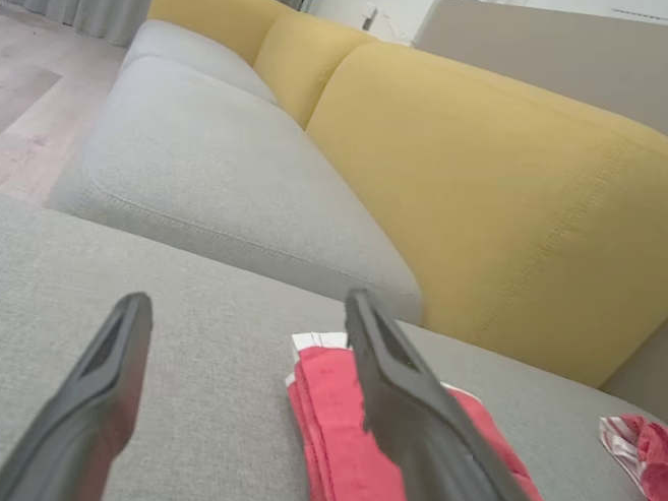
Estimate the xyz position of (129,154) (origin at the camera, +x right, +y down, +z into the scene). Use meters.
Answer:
(-0.281, -0.133, 0.656)

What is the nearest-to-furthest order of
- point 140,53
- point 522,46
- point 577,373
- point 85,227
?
point 85,227 → point 577,373 → point 522,46 → point 140,53

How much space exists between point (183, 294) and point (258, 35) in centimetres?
262.3

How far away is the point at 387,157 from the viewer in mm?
1143

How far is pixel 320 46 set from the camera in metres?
1.79

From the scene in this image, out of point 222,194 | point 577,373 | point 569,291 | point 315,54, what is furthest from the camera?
point 315,54

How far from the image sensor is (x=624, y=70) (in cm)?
111.5

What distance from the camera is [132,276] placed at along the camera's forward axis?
371 millimetres

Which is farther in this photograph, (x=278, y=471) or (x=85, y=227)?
(x=85, y=227)

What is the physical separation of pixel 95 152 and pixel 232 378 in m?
0.48

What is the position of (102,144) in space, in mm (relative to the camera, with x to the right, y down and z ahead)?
(-332, -154, 676)

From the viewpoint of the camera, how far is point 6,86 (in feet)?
5.36

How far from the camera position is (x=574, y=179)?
2.380ft

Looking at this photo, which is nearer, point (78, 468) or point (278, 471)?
point (78, 468)

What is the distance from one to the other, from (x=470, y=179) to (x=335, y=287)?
32.9cm

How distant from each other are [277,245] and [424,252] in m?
0.34

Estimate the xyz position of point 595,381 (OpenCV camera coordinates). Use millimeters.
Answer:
(422, 216, 882)

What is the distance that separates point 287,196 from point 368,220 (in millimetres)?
203

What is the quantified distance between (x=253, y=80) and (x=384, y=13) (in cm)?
68.6

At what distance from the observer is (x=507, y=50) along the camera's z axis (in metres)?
1.46

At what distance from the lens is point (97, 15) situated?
3.19 meters

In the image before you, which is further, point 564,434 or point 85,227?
point 564,434

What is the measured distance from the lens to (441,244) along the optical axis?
0.88 m
